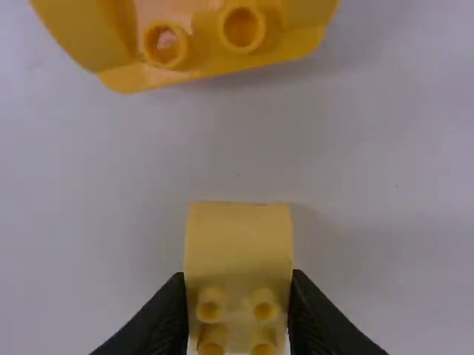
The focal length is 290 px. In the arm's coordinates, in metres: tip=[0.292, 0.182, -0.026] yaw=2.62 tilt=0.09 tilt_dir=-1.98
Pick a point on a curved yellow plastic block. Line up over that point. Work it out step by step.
Curved yellow plastic block: pixel (238, 240)
Spot straight below the gripper: (240, 287)
Gap right in the image ≈ 0.000 m
Gap up in the image ≈ 0.020 m
Image right, in the arm's axes = (cos(yaw), sin(yaw)) = (cos(2.62), sin(2.62)) = (-0.867, 0.498)
Image up, in the arm's axes = (-sin(yaw), cos(yaw)) = (-0.498, -0.867)
Move = gap right * image right + gap up * image up = 0.000 * (-0.867, 0.498) + 0.020 * (-0.498, -0.867) = (-0.010, -0.017) m
Target = tip + move = (0.292, 0.182) + (-0.010, -0.017) = (0.282, 0.165) m
Distance to move = sqrt((-0.010)^2 + (-0.017)^2) = 0.01972 m
Already lined up (within 0.02 m)? 0.01972 < 0.02, so yes
